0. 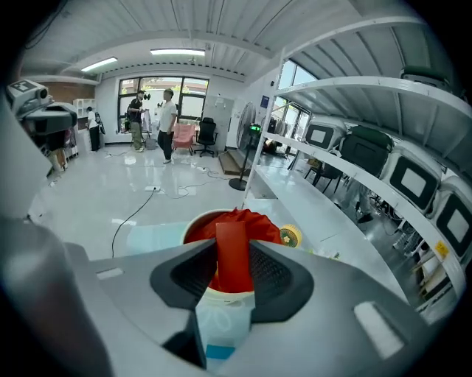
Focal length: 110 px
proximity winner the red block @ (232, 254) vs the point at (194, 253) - The point at (194, 253).
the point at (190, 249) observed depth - 8.0 cm.
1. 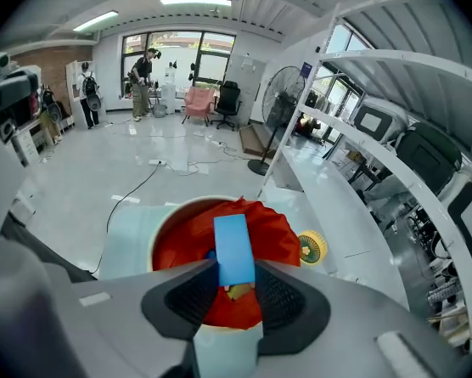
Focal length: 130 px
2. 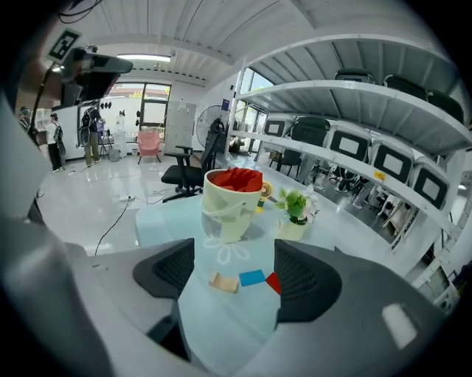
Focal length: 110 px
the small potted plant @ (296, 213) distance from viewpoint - 32.3 cm.
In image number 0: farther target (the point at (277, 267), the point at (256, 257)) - The point at (256, 257).
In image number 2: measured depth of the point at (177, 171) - 124.7 cm.
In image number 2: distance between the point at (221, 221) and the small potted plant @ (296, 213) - 23.5 cm.
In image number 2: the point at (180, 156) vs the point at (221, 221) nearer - The point at (221, 221).
